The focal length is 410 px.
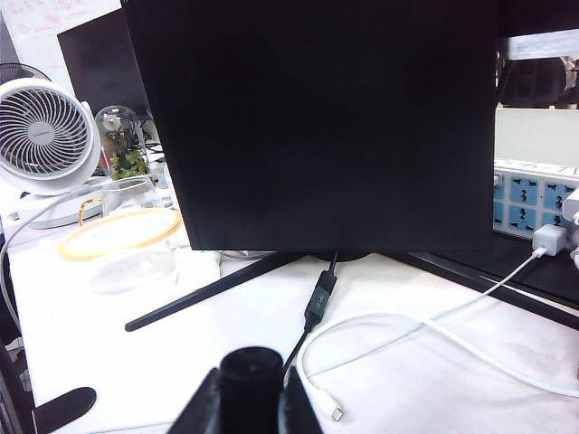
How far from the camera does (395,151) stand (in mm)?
409

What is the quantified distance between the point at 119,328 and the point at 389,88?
396mm

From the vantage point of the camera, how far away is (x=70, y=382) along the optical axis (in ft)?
1.326

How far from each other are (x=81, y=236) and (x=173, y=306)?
0.201m

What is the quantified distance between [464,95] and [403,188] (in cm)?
10.4

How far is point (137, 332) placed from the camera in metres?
0.470

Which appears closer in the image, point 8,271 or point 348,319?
point 348,319

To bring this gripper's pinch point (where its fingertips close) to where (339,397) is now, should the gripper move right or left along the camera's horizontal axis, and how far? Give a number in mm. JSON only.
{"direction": "right", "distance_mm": 46}

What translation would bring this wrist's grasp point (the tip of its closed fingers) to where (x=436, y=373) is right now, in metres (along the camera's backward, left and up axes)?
(-0.254, -0.129, -0.097)

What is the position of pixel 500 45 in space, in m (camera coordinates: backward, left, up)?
(-0.359, -0.179, 0.148)

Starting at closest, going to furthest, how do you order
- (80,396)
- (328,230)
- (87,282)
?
1. (80,396)
2. (328,230)
3. (87,282)

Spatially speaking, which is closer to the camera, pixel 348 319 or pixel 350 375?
pixel 350 375

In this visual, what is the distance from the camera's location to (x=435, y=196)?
417 mm

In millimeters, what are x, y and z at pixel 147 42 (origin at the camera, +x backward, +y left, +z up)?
(-432, 154, 182)

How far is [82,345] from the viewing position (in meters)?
0.460

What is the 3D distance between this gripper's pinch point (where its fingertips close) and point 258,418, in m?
0.017

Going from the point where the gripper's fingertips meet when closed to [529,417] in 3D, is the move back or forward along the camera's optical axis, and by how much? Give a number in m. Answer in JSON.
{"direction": "forward", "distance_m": 0.203}

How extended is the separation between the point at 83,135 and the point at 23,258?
0.956 feet

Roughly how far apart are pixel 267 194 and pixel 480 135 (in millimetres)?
230

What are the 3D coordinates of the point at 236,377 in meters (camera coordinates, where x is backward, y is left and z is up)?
(-0.088, 0.012, -0.034)

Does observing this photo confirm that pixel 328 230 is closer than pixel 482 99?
No

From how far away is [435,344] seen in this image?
0.383 meters

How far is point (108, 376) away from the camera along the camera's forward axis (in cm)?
40.6

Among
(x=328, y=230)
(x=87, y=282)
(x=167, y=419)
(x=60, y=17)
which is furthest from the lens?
(x=60, y=17)

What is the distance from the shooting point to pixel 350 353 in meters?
0.388

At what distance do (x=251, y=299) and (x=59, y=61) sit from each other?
281.3cm

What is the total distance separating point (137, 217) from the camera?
63.4cm
